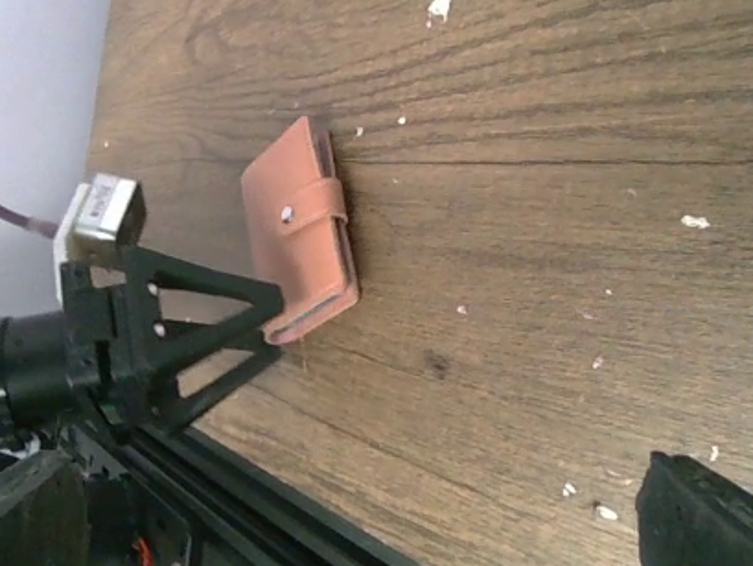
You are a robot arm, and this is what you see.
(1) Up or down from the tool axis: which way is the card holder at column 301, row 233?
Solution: down
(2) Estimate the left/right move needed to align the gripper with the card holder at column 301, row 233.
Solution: left 3.3 cm
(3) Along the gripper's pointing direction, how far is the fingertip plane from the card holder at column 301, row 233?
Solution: 27.9 cm
